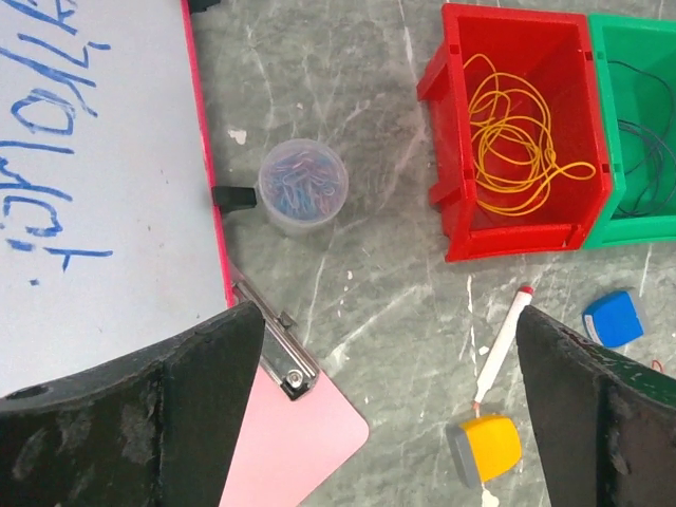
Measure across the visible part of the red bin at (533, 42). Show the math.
Actual size ≈ 12.7 cm
Edge pixels: (435, 135), (600, 116)
Size in pixels = √((600 − 435)² + (135 − 116)²) = 166 px
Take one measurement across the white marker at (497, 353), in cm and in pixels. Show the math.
Actual size ≈ 11.2 cm
Edge pixels: (473, 408), (528, 286)
Size in pixels = √((528 − 473)² + (408 − 286)²) = 134 px
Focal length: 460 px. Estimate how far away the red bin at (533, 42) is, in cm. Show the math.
Depth = focal length × actual size / size in pixels = 460 × 12.7 / 166 = 35.2 cm
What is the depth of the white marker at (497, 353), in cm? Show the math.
Depth = focal length × actual size / size in pixels = 460 × 11.2 / 134 = 38.4 cm
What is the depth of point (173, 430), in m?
0.092
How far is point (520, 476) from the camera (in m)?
0.382
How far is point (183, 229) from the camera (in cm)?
28.3
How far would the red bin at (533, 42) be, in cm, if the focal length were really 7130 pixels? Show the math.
Depth = focal length × actual size / size in pixels = 7130 × 12.7 / 166 = 545.5 cm
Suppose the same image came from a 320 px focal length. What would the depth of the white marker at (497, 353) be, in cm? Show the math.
Depth = focal length × actual size / size in pixels = 320 × 11.2 / 134 = 26.7 cm
